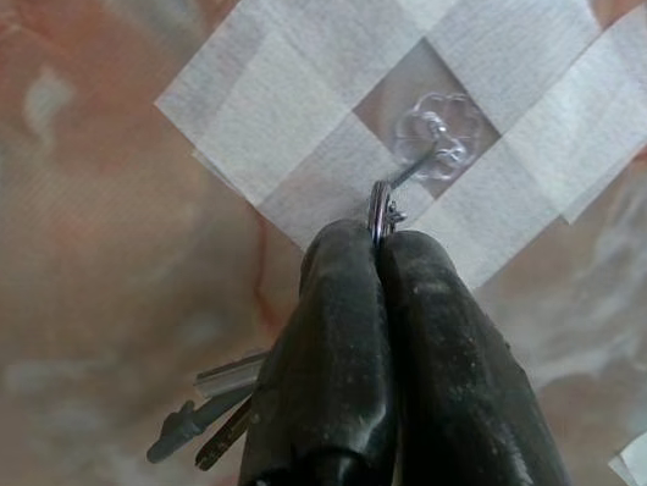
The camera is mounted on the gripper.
Input: Which sits closer to the camera, pixel (181, 232) or pixel (597, 246), in this frame?
Output: Pixel (181, 232) is in front.
Input: Camera distance of pixel (31, 410)?
Output: 14.4 centimeters, roughly.
Input: Measure how far pixel (543, 97) and pixel (31, 410) are from each other.
Output: Roughly 16.6 centimeters in a straight line.
Input: Estimate the distance between the camera and pixel (596, 193).
Output: The depth is 14.2 centimeters.
